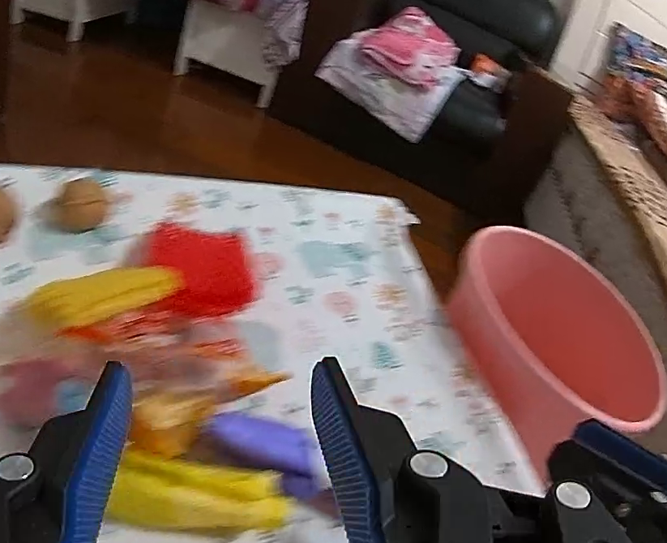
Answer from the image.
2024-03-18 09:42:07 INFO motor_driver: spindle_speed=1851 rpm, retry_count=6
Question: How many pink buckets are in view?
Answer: Just one.

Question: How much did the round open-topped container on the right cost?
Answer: The photo can't tell.

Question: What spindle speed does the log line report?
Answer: The log line reports a spindle speed of 1851 rpm.

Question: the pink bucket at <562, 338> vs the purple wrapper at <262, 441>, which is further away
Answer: The pink bucket.

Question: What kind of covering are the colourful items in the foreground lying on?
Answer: They are lying on a white cloth or cover with a small colourful printed pattern.

